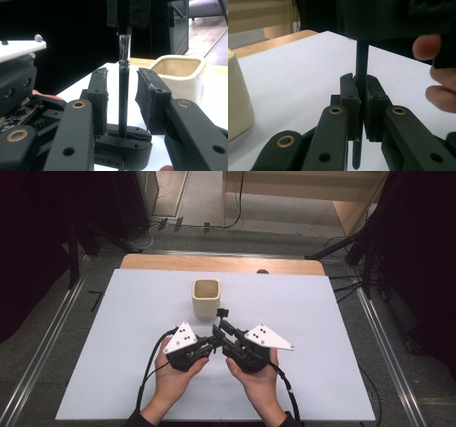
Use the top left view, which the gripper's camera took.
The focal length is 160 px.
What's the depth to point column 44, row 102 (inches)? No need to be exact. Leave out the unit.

6

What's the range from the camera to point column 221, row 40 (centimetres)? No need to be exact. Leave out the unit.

219

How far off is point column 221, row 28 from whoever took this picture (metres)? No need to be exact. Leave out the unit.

2.64

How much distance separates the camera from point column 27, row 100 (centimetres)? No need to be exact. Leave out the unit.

14

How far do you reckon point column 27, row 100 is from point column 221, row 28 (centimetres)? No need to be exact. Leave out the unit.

329

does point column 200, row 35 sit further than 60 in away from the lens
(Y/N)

Y

